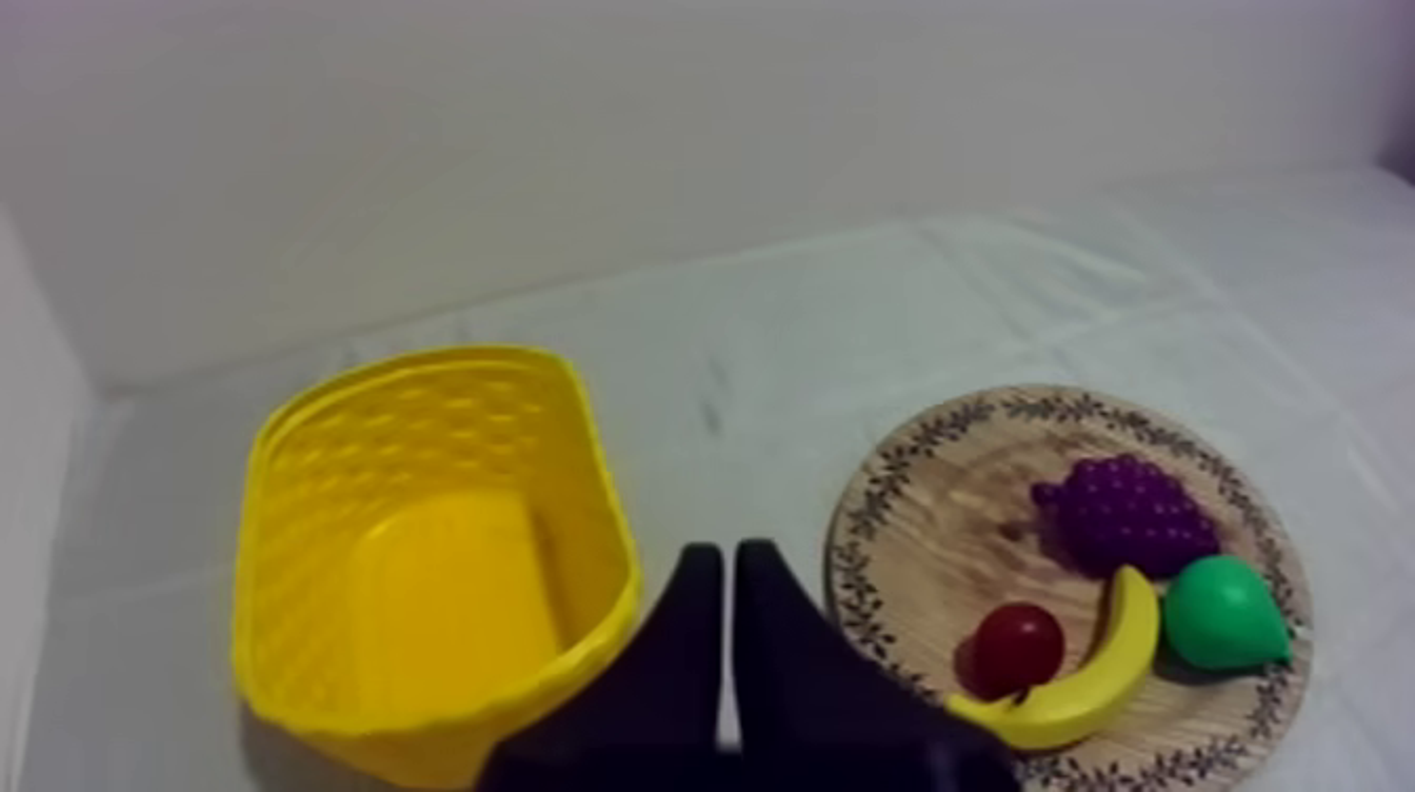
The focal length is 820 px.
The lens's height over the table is 39.9 cm.
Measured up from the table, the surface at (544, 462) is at 3.5 cm.
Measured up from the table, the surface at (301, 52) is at 24.8 cm.
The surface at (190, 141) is 20.5 cm above the table.
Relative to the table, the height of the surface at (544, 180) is 9.9 cm.
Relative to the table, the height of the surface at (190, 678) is 0.0 cm.
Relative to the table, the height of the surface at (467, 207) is 8.9 cm.
